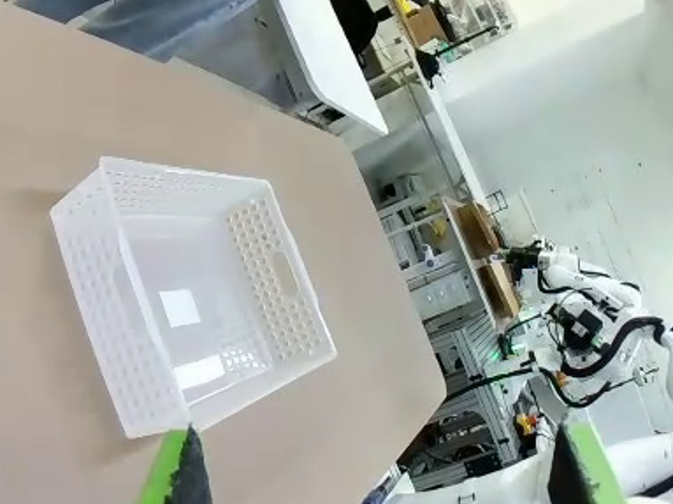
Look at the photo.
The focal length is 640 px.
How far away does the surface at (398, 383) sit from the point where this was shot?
102.5 cm.
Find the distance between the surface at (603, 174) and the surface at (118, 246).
476.9 cm.
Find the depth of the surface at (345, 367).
86.3 cm.
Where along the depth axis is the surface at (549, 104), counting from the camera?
458.0 cm.
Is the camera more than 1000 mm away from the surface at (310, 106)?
Yes.
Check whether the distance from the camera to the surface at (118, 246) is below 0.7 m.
Yes.
